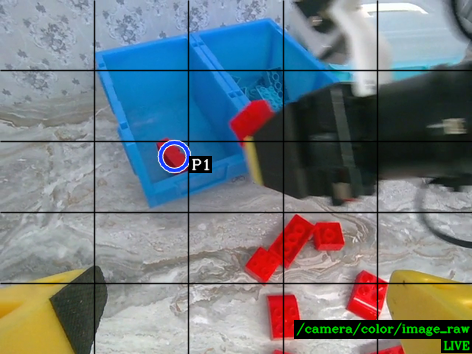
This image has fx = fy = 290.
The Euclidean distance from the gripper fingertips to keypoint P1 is 34 cm.
